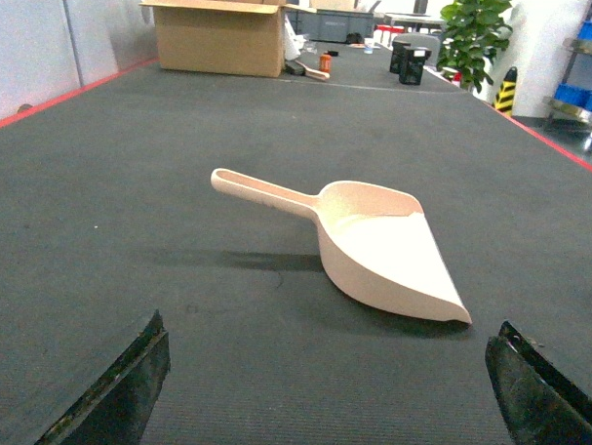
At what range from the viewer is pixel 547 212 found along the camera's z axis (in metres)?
0.653

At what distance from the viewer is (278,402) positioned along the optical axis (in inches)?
12.61

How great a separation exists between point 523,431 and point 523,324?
0.379m

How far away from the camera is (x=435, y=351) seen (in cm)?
37.2

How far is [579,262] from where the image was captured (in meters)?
0.518

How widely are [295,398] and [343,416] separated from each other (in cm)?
4.2

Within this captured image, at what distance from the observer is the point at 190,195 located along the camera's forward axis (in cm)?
62.6

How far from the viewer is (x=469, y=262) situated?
50.6 cm

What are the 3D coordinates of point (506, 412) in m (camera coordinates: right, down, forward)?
(0.052, 0.047, 0.095)

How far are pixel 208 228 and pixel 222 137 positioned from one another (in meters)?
0.405

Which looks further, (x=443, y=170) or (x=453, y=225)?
(x=443, y=170)

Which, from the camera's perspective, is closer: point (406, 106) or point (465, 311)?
point (465, 311)

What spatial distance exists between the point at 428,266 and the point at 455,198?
0.245 m

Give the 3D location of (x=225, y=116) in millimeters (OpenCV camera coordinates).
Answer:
(-183, -276, 1032)

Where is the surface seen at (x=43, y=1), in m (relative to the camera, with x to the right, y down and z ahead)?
(-0.645, -0.566, 1.021)

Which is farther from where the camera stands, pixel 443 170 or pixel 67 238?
pixel 443 170

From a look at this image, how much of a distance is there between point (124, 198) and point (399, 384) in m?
0.475

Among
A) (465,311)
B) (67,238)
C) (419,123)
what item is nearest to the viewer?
(465,311)

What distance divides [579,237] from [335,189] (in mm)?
380

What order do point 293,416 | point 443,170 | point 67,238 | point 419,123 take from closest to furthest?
point 293,416 → point 67,238 → point 443,170 → point 419,123

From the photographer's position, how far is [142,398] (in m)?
0.087

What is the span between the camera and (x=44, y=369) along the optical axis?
335mm

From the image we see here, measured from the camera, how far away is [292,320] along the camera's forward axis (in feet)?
1.305
